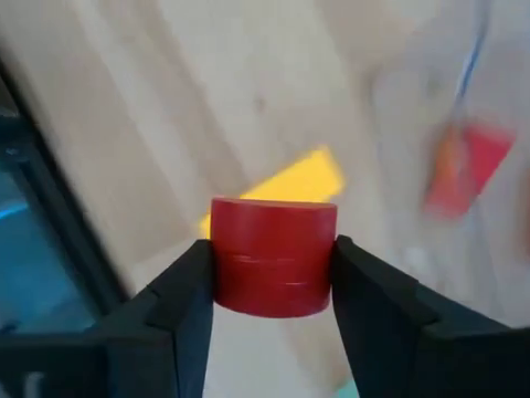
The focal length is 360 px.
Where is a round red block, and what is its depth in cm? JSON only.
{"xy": [272, 236], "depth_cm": 9.1}
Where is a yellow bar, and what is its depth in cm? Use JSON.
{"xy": [309, 181], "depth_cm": 21.6}
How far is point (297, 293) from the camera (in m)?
0.092
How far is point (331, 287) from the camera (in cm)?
9.7
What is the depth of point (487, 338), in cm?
4.6
